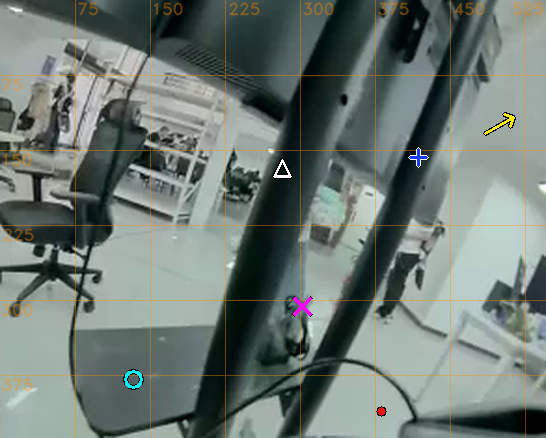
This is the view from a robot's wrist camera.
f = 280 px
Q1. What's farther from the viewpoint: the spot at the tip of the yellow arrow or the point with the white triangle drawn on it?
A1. The spot at the tip of the yellow arrow

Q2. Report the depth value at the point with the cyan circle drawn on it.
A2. 31.5 centimetres

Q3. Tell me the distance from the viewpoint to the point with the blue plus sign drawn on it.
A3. 36.8 centimetres

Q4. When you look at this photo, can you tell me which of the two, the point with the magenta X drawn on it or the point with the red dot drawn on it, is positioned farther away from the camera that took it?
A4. The point with the red dot drawn on it

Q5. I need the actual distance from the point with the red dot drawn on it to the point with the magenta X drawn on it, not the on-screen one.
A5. 134.7 centimetres

